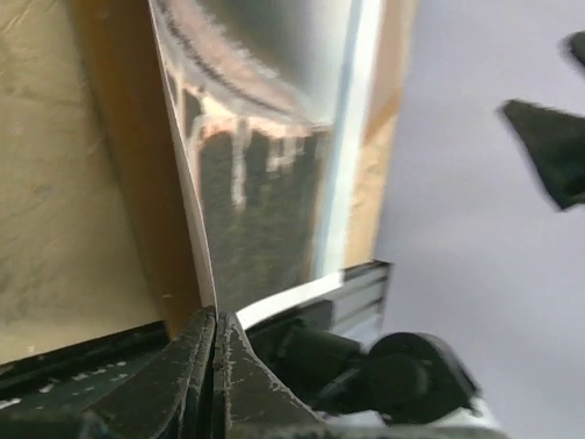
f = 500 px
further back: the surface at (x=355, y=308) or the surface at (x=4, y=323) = the surface at (x=355, y=308)
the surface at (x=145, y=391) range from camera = 3.3 in
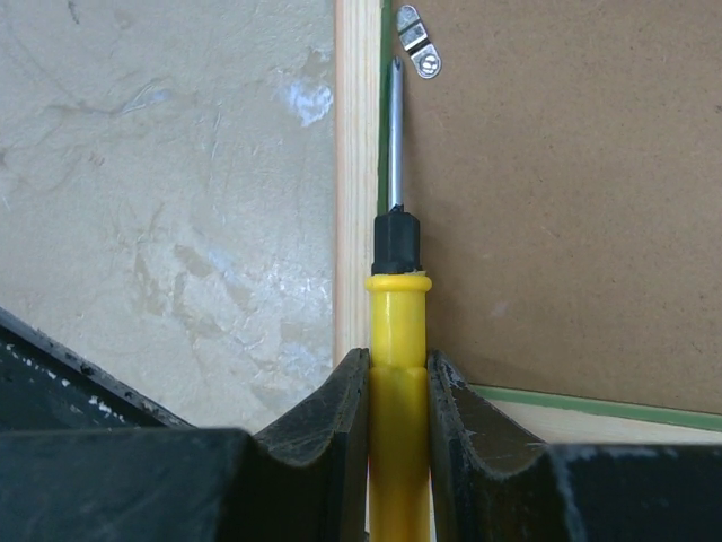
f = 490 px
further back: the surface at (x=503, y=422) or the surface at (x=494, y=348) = the surface at (x=494, y=348)
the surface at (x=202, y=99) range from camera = 7.5 in
